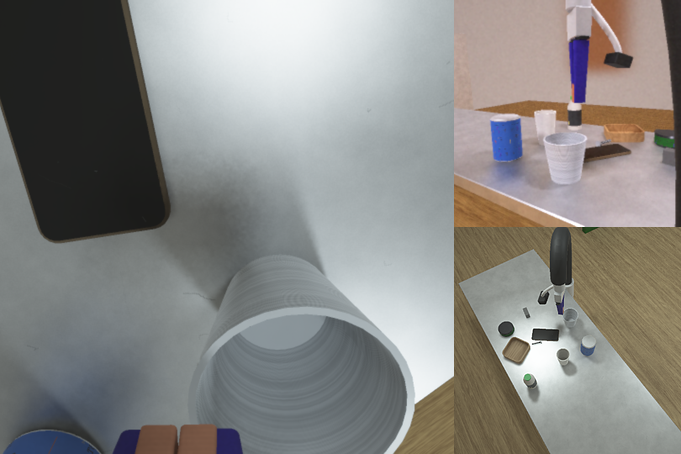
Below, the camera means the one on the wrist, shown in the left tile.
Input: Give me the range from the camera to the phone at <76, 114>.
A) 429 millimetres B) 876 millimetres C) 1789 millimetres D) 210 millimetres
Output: D
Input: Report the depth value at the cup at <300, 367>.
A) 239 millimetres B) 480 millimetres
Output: A
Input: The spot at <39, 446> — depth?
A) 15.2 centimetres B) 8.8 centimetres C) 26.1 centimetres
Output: C
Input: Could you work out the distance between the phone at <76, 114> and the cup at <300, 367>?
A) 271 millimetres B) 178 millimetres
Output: B
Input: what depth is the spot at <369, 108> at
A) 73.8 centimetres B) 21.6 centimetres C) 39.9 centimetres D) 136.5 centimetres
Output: B
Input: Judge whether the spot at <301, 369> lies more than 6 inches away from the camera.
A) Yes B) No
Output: A
